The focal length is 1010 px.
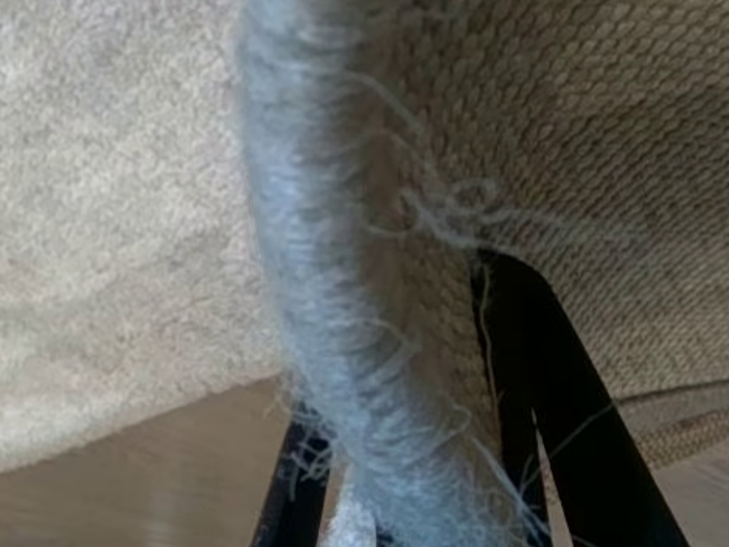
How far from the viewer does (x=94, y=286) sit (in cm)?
44.9

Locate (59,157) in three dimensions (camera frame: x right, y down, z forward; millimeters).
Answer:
(-112, -42, 367)

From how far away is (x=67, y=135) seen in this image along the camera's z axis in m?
0.356

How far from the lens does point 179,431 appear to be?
2.061ft

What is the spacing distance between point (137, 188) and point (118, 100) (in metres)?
0.052

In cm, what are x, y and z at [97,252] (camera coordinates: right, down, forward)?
(-11.4, -0.8, 42.5)

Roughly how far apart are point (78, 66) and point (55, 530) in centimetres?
62.2

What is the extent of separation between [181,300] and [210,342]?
0.144 ft

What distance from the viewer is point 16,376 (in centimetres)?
54.1

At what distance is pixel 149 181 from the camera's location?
14.95 inches

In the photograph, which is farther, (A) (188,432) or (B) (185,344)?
(A) (188,432)

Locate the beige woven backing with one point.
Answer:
(722,41)

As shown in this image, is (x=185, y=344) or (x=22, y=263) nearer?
(x=22, y=263)

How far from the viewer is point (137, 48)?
318 mm

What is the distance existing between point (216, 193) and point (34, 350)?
0.181 m

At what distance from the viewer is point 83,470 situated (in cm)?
70.1

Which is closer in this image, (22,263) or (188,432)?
(22,263)

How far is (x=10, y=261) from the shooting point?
43.2 cm
